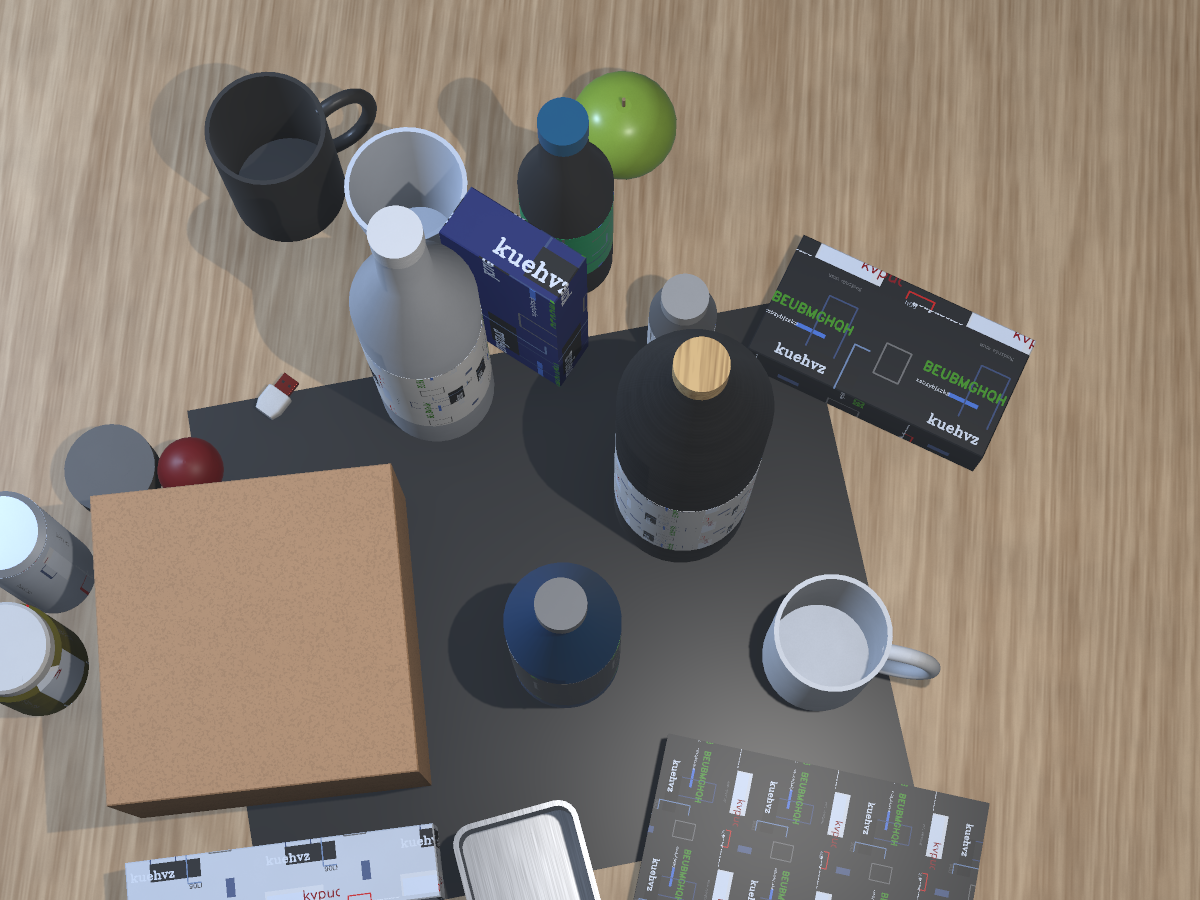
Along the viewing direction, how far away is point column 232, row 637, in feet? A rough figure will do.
4 ft
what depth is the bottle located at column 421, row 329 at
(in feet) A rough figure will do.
4 ft
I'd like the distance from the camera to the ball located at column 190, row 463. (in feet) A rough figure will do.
4 ft
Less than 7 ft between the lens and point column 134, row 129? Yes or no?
yes
